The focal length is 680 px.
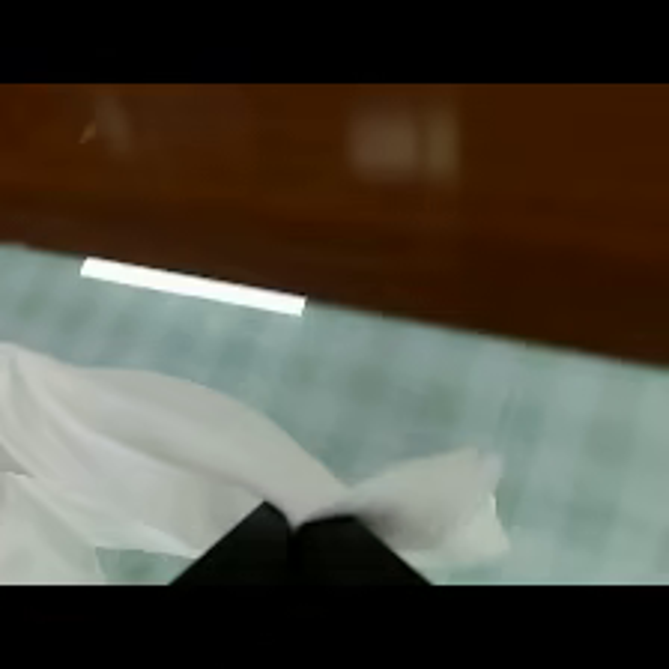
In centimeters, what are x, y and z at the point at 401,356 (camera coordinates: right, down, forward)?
(11.2, -1.5, 68.9)

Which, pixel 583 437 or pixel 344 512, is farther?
pixel 583 437

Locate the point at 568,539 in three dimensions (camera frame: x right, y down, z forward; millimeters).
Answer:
(236, 142, 580)

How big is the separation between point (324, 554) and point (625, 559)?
507 millimetres

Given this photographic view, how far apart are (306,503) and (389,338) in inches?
21.09

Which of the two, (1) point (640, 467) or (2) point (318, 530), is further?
(1) point (640, 467)

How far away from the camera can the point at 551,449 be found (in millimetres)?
612

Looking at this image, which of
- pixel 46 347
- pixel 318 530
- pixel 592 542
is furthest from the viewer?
pixel 46 347

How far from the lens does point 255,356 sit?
73.8 cm

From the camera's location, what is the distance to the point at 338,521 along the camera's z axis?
16.6 centimetres

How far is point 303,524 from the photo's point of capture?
17.2cm

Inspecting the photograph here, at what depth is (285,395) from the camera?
0.707 meters

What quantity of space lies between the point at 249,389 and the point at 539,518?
30.8 centimetres

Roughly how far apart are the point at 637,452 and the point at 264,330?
1.252 feet

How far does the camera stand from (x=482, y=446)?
629mm

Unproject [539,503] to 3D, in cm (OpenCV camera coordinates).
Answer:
(21.7, 11.5, 59.7)

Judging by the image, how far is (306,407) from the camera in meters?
0.695

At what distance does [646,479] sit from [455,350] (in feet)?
0.660

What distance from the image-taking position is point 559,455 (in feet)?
1.995

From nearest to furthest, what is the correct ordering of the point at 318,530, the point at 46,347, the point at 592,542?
the point at 318,530 < the point at 592,542 < the point at 46,347

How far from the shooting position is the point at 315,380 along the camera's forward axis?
0.705m

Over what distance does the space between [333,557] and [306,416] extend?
54.6cm
